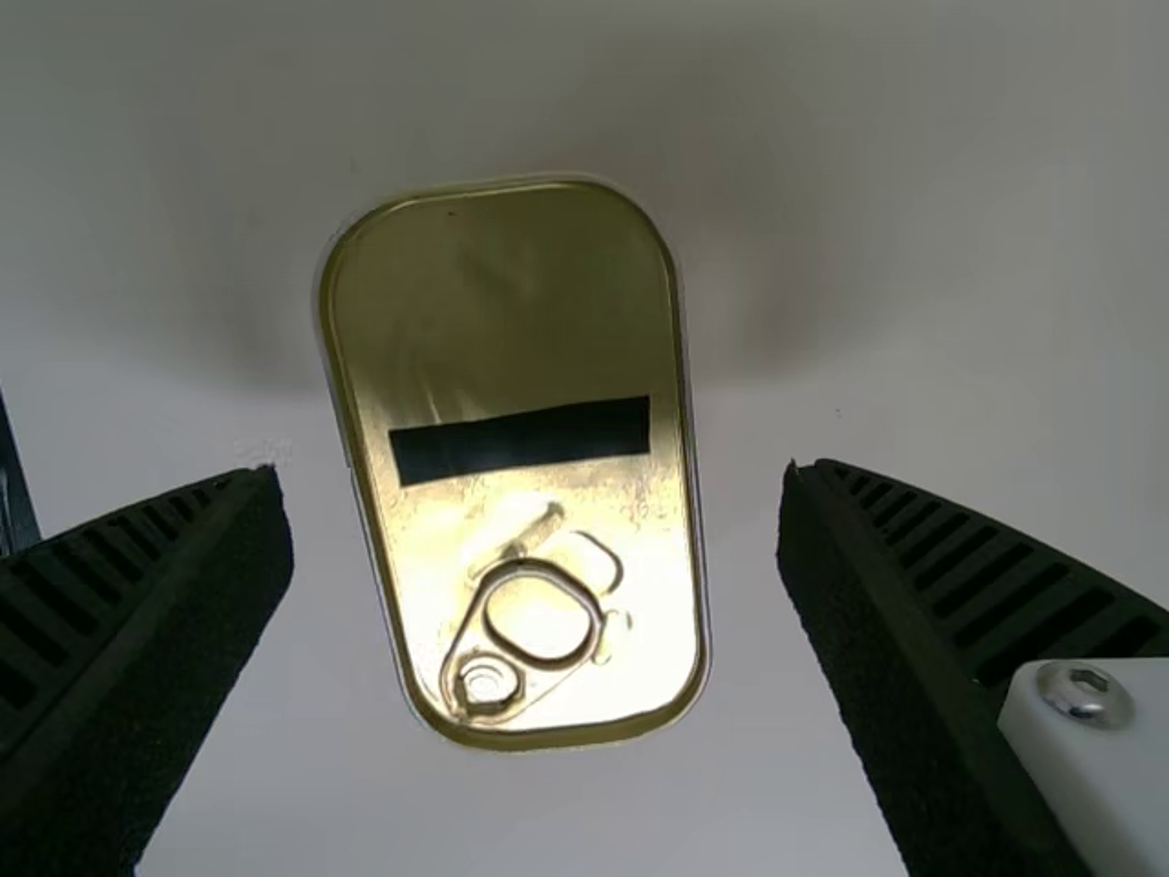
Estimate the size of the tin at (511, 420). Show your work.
True size ≈ 10.0 cm
Endpoints: (485, 186), (549, 749)
Size in pixels = √((549 − 485)² + (749 − 186)²) = 567 px
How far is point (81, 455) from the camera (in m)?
0.163
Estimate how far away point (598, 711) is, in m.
0.133
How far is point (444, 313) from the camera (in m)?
0.112
